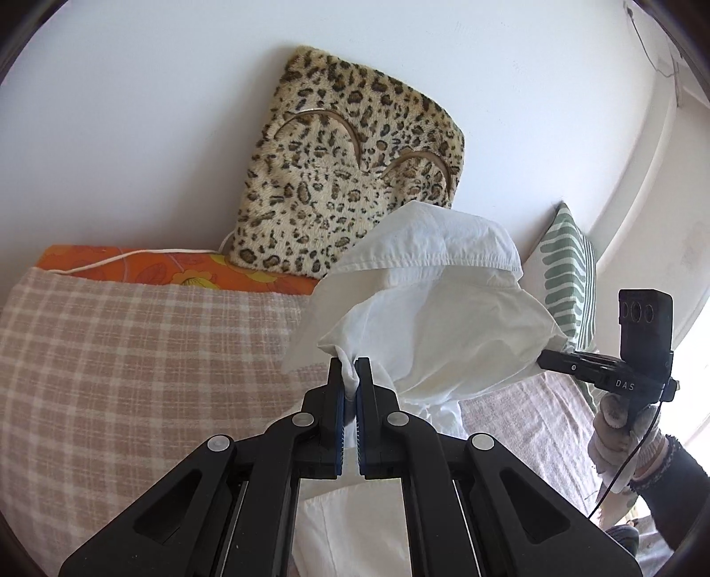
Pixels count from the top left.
### Give the depth of the green striped pillow at (568, 266) relative to the camera. Use m.
0.662 meters.

### Tell me the distance from the viewpoint to point (208, 262). Use m.
0.351 meters.

### Okay, the orange flowered sheet at (178, 271) versus the plaid bed cover at (133, 355): which one's closer to the camera?
The plaid bed cover.

### Of point (255, 240) and point (259, 141), which is a longer way from the camera?
Point (255, 240).

### From where this photo was taken, how far away is point (223, 78)? Use m.
0.244 meters.

### Camera-to-point (255, 243) range? Use m.
0.356 meters.

